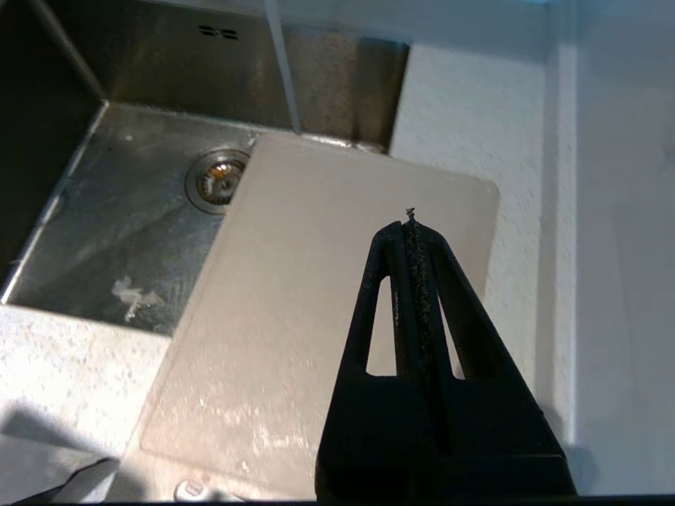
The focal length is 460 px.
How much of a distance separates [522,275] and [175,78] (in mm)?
578

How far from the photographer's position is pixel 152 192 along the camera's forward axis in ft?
2.351

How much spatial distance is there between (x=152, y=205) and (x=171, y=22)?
10.09 inches

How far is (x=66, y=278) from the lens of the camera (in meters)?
0.668

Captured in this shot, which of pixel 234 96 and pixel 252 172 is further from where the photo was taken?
pixel 234 96

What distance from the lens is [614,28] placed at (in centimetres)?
37.6

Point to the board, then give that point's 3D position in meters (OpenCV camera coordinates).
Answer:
[306, 280], at (-0.028, 0.025, 0.424)

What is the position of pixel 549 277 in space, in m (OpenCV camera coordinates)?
(0.186, 0.021, 0.389)

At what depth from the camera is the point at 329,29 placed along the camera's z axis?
1.817 feet

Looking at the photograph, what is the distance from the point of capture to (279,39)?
589mm

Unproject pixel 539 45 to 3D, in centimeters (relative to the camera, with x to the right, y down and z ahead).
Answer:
(23.8, -24.4, 52.5)

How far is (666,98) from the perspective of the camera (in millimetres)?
284

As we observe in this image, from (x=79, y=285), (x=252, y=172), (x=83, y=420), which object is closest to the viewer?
(x=83, y=420)

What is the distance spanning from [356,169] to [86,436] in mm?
333

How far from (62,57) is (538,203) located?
70.6cm

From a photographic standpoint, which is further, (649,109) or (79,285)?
(79,285)

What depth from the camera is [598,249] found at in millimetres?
337

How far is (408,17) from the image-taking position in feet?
1.792
